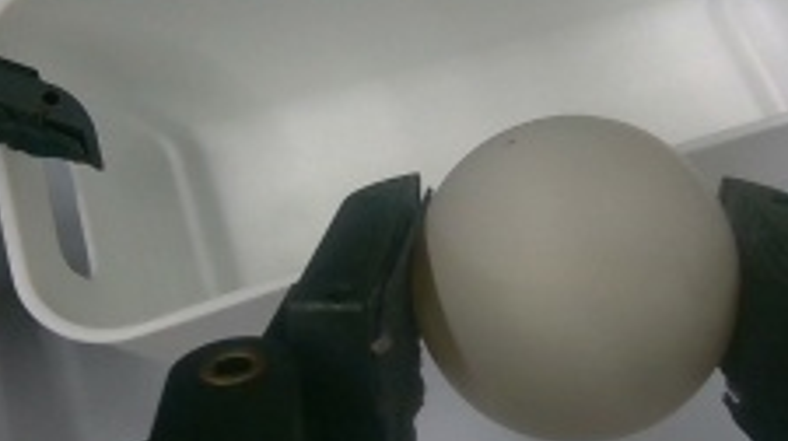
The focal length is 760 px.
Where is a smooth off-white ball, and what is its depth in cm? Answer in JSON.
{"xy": [579, 271], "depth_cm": 8.5}
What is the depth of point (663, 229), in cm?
8.8
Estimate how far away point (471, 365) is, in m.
0.09
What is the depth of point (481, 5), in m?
0.27
